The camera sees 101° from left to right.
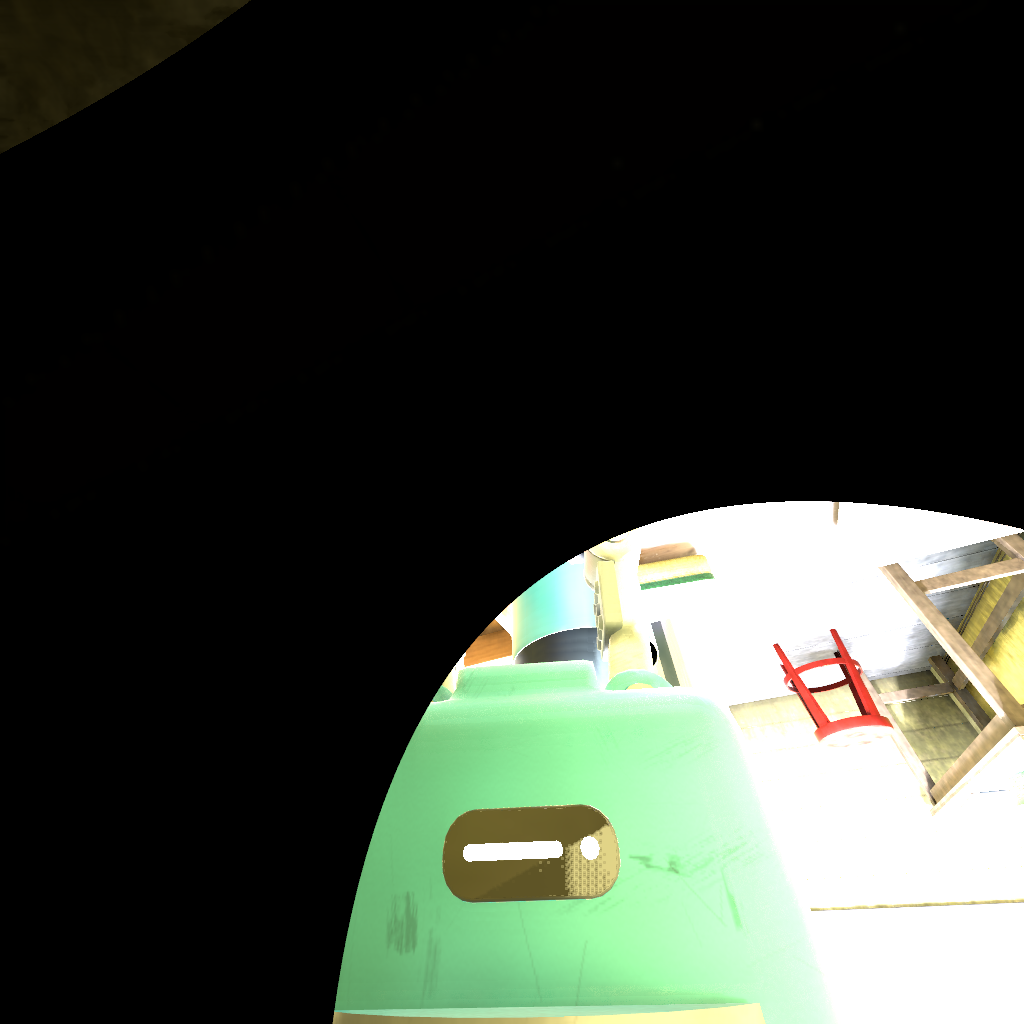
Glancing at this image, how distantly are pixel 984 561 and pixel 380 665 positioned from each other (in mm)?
2669

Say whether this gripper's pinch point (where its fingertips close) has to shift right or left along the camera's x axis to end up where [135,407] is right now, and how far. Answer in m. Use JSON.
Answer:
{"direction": "left", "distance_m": 0.069}

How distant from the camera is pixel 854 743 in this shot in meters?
2.02

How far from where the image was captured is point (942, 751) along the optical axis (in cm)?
225.1

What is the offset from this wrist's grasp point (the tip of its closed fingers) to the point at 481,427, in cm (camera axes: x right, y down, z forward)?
(-0.5, 0.0, -8.8)

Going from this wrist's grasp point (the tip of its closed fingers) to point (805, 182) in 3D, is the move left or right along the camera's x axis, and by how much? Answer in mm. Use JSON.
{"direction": "right", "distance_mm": 22}

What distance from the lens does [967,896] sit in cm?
192.1

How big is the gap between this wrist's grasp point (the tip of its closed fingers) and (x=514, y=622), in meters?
0.21

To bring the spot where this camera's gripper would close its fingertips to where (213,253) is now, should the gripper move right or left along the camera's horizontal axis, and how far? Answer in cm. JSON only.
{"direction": "left", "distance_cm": 4.4}

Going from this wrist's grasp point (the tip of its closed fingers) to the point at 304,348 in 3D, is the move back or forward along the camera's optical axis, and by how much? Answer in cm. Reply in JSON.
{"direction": "back", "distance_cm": 5.3}

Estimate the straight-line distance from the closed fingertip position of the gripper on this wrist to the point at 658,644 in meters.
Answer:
1.05

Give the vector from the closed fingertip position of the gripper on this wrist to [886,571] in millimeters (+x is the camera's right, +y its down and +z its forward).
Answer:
(1503, 245, 1571)

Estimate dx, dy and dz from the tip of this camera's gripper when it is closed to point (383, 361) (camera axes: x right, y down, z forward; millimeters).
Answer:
(-20, -14, -64)

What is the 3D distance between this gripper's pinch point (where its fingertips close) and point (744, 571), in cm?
42.2

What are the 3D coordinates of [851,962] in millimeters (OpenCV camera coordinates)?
(1569, 2081, 1943)

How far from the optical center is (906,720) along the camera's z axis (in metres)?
2.39

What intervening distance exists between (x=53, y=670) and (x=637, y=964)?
0.195ft

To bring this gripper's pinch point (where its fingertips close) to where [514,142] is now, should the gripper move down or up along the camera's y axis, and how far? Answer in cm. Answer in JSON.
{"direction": "up", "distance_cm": 3.8}

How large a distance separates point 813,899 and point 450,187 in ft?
10.64

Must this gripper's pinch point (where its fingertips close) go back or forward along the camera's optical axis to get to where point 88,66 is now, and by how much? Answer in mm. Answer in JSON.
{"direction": "forward", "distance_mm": 636}
